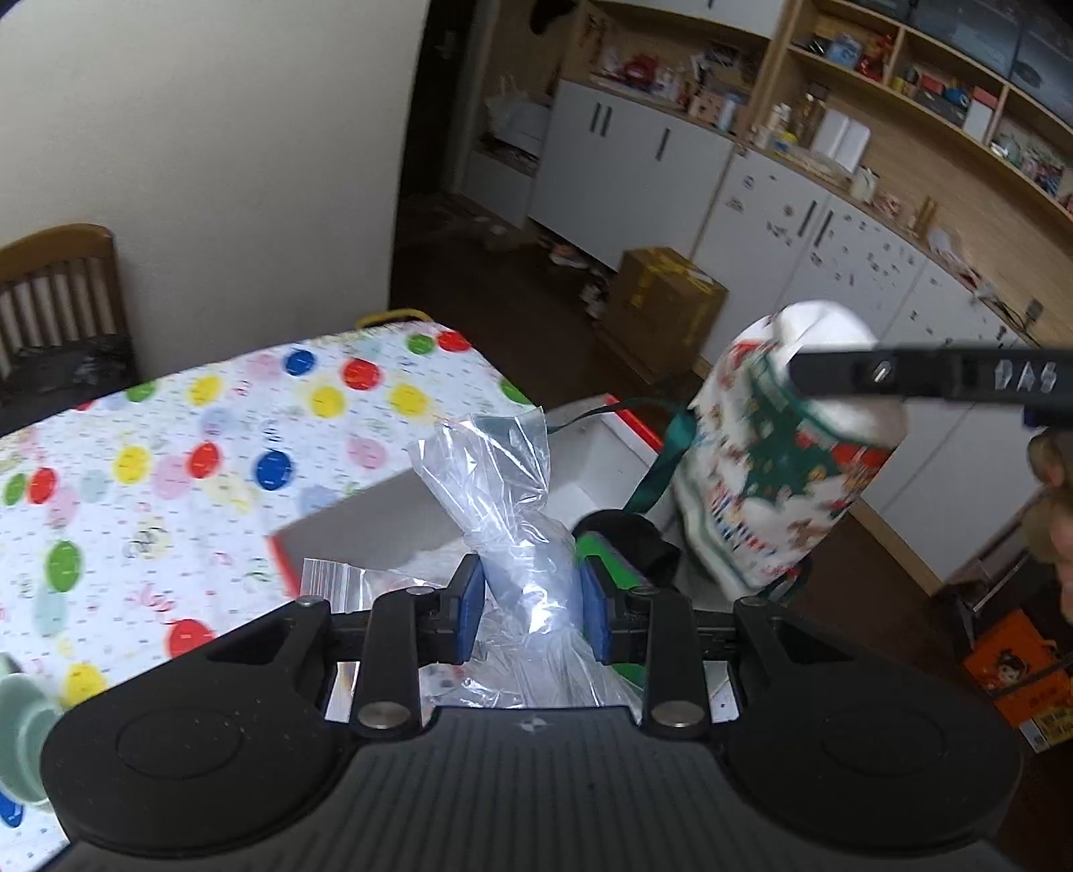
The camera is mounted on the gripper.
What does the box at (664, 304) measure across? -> Around 41.9 cm
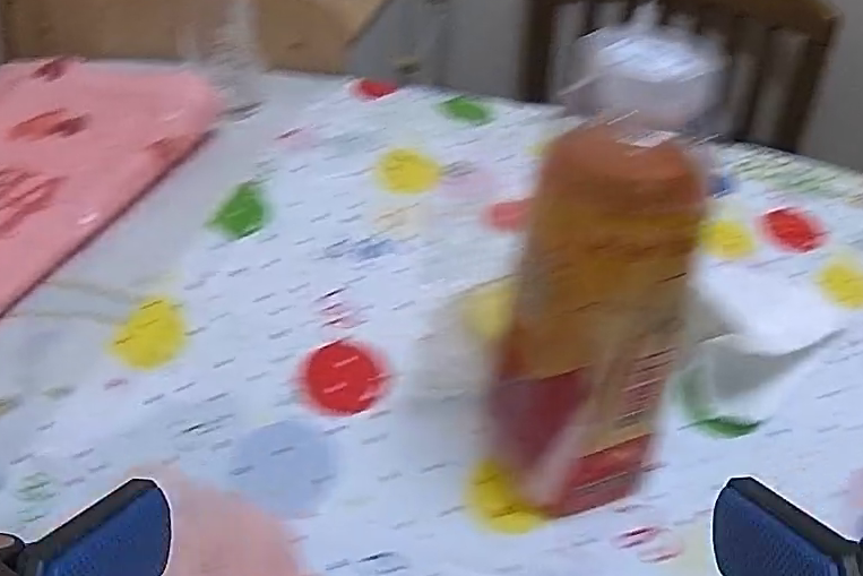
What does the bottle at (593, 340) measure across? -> Around 5.8 cm
